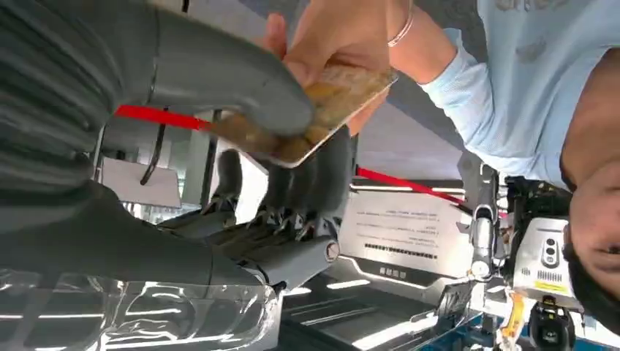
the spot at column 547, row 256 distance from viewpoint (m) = 1.418
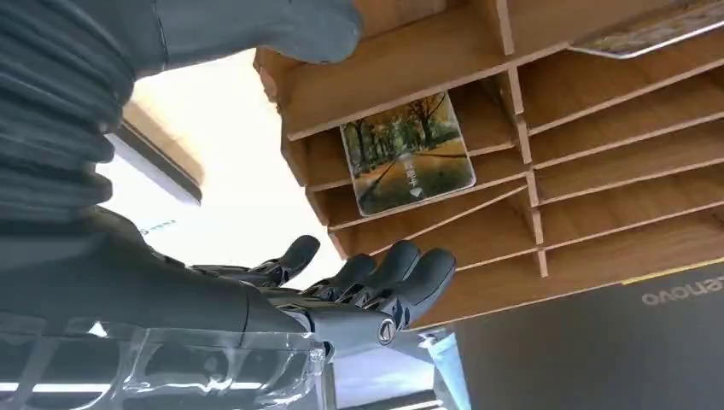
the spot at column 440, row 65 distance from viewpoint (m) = 0.160
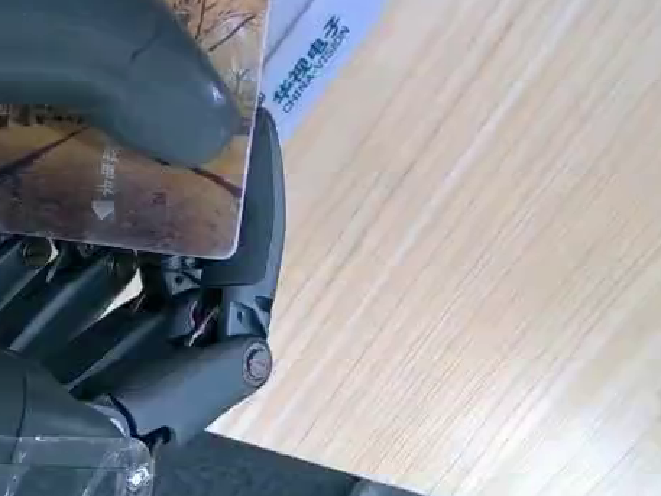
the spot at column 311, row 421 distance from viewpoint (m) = 0.233
